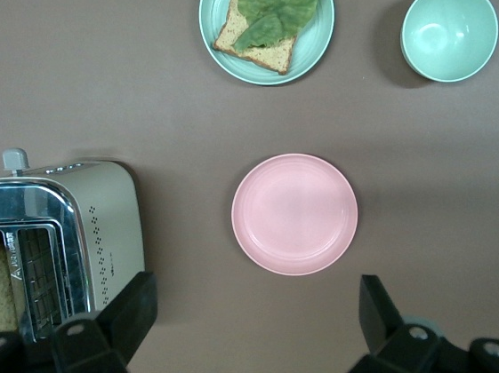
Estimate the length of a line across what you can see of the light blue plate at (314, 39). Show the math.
Actual span ≈ 19.6 cm
Edge pixels: (199, 15), (334, 15)
Span in the image = 334 - 199 = 135 px
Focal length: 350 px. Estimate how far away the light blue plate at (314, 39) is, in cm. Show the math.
Distance from the camera = focal length * actual span / span in the image = 350 * 19.6 / 135 = 50.8 cm
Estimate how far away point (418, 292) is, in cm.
58.2
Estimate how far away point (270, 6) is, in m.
0.491
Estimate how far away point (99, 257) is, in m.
0.417
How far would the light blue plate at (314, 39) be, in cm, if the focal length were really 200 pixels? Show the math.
Distance from the camera = focal length * actual span / span in the image = 200 * 19.6 / 135 = 29.0 cm
